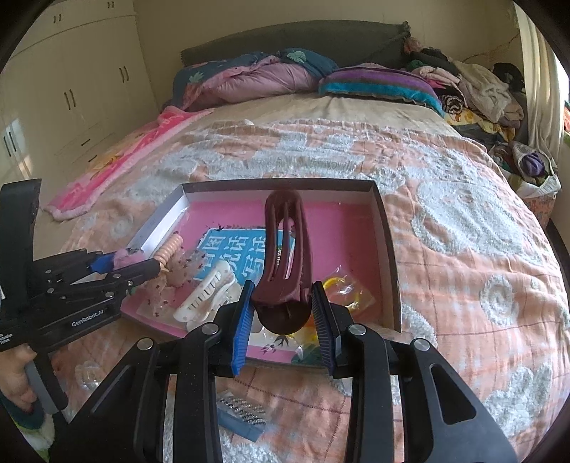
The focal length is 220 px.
what depth is the point at (294, 399) at
Measure in mm. Number only. 136
what depth is the point at (202, 82) at
Measure in mm. Number only. 960
what depth is the point at (328, 238) at
Measure in mm. Number only. 250
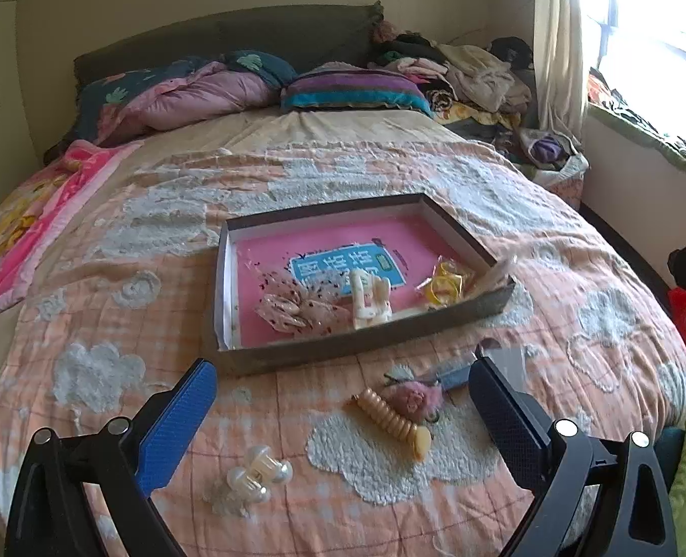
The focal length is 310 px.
what depth is the point at (407, 476) at
Measure in mm. Number only. 202
what depth is the point at (357, 275) at
Measure in mm. Number only. 324
what depth is the point at (377, 82) at
Measure in mm. Number only. 1086
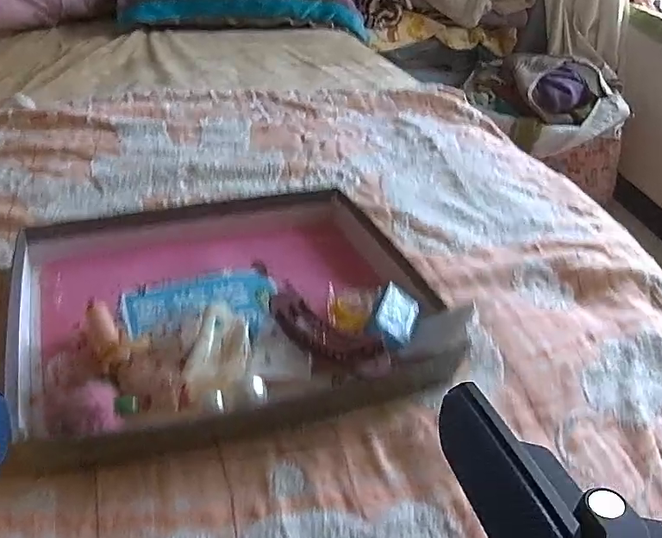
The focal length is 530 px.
what depth is the point at (633, 102) at
Measure in mm. Number only. 1638
what depth is the point at (528, 221) at
Measure in mm. Number only. 587
what depth is the point at (241, 304) at
Measure in mm. Number only. 408
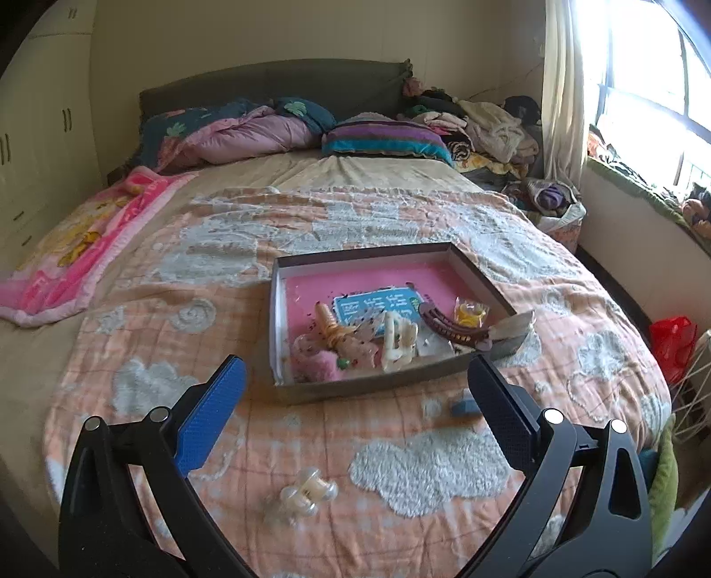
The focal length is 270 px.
what depth is the point at (260, 172) at
Measure in mm. Number only. 962
what depth is the point at (557, 192) at
Measure in mm. Number only. 1242
what depth is the point at (527, 126) at
Measure in mm. Number only. 1472
